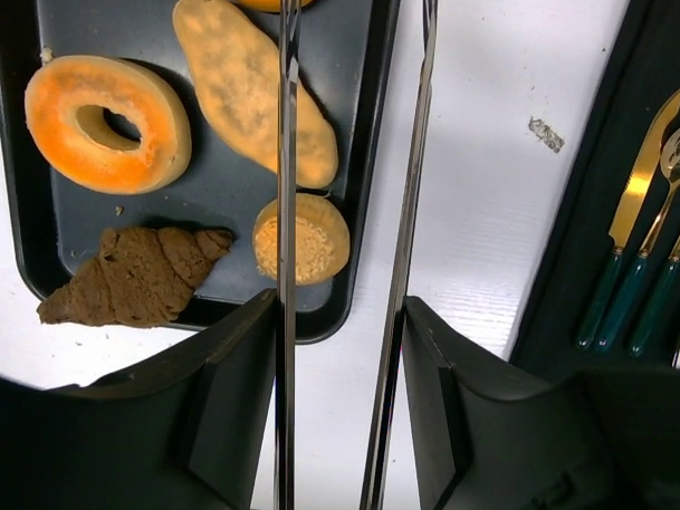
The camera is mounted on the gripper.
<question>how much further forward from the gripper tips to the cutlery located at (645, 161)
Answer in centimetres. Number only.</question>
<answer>15.5</answer>
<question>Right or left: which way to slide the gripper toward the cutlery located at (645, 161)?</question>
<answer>right</answer>
